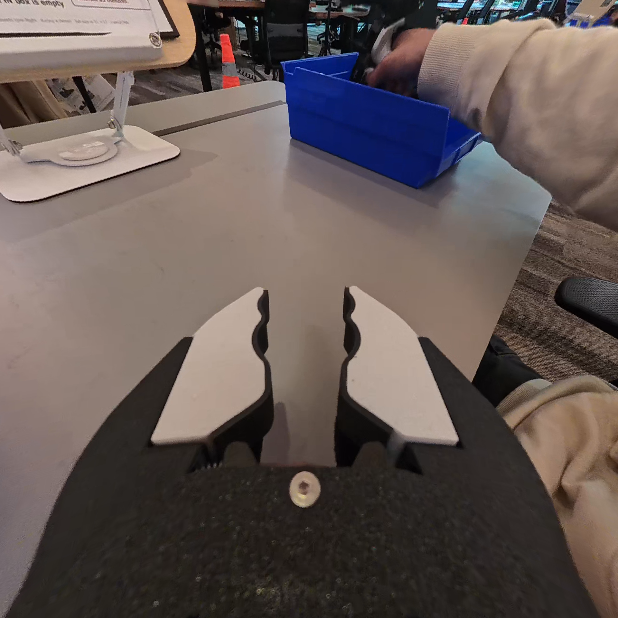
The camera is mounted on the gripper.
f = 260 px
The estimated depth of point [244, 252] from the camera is 27.9 cm.
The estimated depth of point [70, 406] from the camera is 17.2 cm.
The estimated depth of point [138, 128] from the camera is 45.8 cm.
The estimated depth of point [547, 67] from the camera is 26.2 cm.
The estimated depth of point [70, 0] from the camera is 25.6 cm.
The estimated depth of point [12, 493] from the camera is 14.2 cm.
